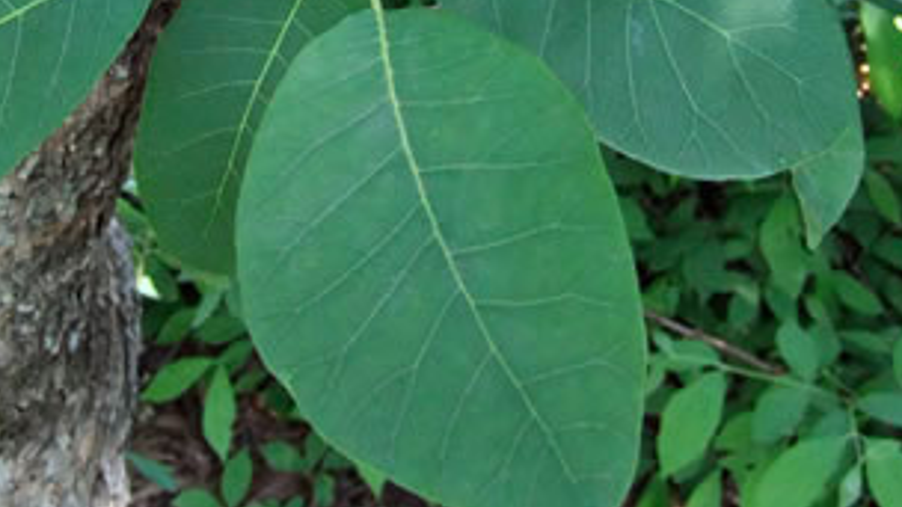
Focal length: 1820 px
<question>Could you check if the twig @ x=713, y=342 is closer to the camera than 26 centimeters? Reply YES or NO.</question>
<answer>NO.</answer>
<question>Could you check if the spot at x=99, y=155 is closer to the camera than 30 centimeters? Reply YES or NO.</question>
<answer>NO.</answer>
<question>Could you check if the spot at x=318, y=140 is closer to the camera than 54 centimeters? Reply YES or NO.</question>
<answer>YES.</answer>
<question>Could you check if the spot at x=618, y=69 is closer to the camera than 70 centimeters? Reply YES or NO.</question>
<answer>YES.</answer>
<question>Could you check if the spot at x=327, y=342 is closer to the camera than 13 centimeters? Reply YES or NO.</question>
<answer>NO.</answer>
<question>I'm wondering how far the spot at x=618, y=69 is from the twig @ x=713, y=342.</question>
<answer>0.309 meters.</answer>
